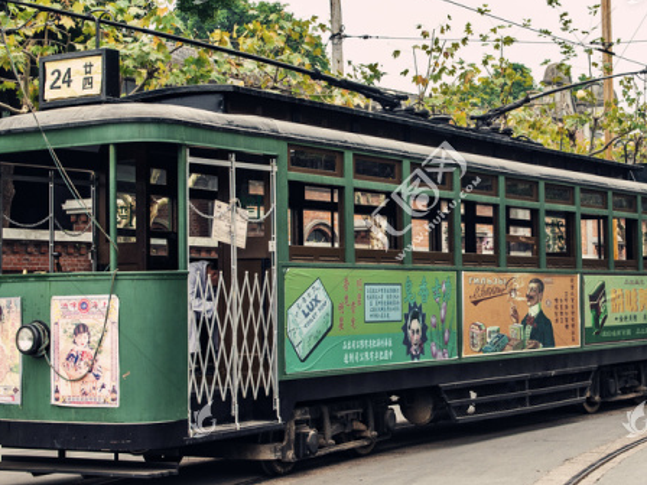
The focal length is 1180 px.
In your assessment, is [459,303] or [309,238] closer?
[309,238]

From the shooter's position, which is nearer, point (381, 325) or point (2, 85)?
point (381, 325)

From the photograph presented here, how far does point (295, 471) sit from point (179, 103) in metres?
3.46

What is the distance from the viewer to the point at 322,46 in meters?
21.6

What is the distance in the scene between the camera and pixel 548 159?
14439 millimetres

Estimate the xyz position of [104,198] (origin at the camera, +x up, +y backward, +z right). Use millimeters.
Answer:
(382, -10317, -1871)

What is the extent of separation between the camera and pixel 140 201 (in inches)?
400

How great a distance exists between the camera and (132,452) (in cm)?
910

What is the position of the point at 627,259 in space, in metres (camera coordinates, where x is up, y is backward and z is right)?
(-0.23, -15.76, 4.12)

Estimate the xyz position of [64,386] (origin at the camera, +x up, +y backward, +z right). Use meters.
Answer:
(-1.10, -9.33, -1.99)

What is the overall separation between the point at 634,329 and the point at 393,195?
5.86 m

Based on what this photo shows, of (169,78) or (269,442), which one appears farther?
(169,78)

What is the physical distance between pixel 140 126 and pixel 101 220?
1.33 metres

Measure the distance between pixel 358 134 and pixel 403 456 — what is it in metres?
3.19

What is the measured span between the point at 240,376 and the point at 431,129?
378 centimetres

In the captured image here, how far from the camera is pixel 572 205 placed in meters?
14.4

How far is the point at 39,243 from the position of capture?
10938 mm

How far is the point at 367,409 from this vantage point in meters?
11.5

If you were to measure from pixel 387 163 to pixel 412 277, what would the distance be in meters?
1.19

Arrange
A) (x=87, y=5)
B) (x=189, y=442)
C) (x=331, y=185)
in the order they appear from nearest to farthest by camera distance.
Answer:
(x=189, y=442) → (x=331, y=185) → (x=87, y=5)

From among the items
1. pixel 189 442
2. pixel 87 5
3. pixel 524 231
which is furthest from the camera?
pixel 87 5

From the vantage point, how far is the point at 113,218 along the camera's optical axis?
916cm

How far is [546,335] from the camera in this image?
45.7 ft
